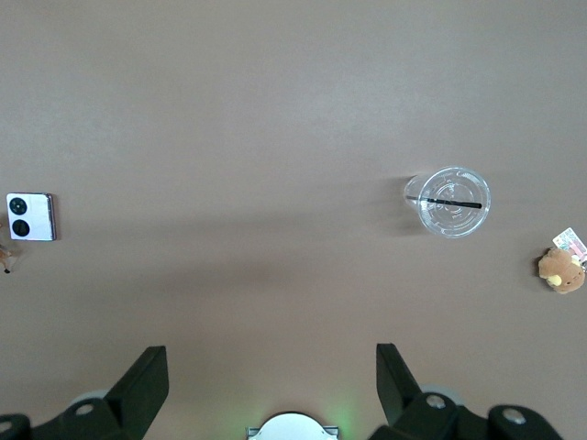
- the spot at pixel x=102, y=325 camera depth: 68.2 centimeters
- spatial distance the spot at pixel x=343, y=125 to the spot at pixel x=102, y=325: 58.9 centimeters
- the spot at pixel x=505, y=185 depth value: 60.9 centimeters
